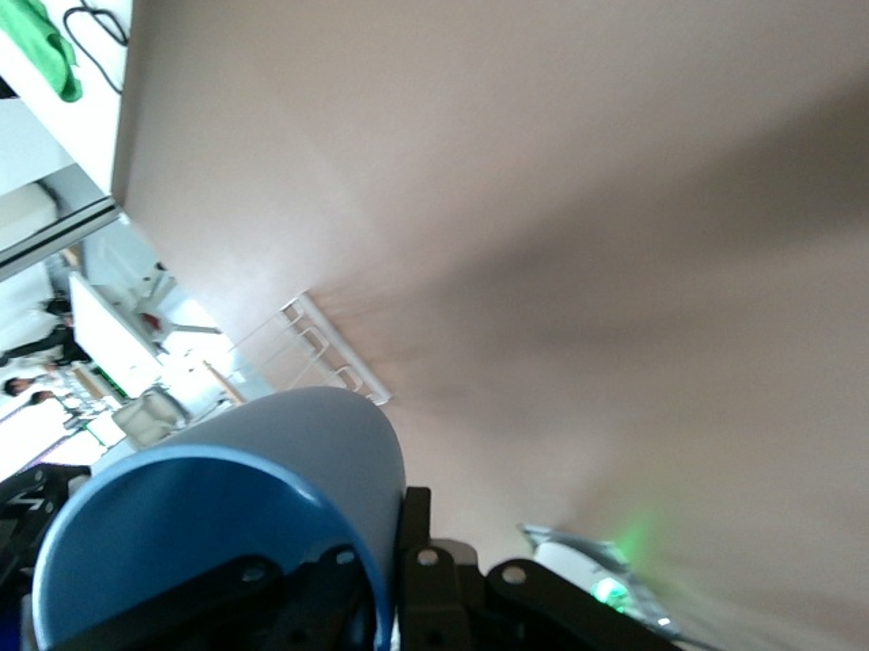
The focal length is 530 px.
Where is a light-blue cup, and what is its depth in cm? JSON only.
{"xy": [293, 475], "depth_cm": 10.8}
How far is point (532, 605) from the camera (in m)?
0.100
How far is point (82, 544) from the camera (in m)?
0.126
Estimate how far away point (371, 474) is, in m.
0.134
